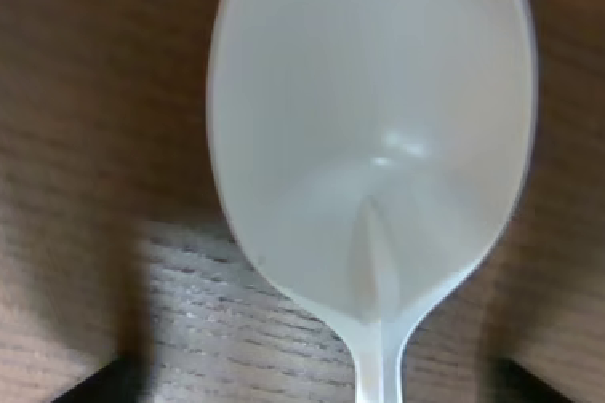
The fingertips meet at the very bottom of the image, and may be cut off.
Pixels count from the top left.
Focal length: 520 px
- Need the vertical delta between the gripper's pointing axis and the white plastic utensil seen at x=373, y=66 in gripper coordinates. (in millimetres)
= up: 59
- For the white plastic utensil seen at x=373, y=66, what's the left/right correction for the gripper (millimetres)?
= right: 9
